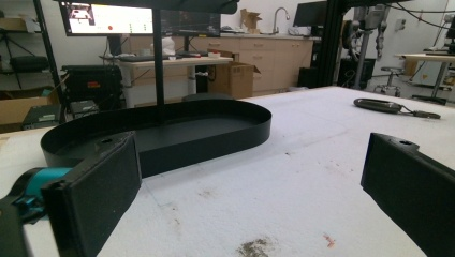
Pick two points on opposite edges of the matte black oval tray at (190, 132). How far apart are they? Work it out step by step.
Physical span ≈ 25.8 cm
Edges: (44, 154), (270, 126)
Apparent span = √((270 - 44)² + (154 - 126)²) = 228 px
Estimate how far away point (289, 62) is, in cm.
332.7
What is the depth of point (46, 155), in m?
0.229
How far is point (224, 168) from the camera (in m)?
0.259
